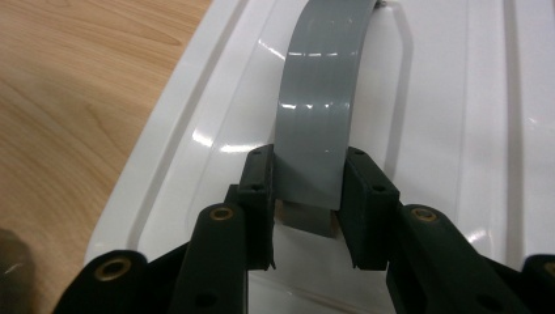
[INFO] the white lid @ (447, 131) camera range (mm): 127
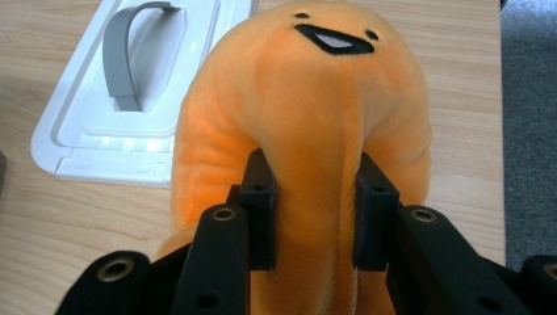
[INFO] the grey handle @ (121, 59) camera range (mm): 222
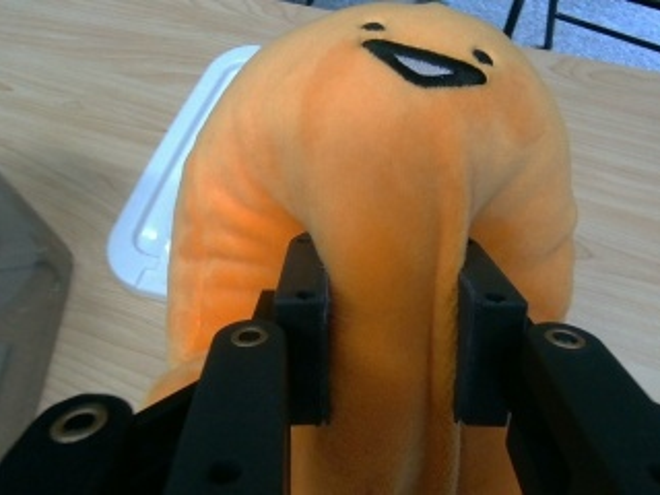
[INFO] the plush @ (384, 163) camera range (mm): 82
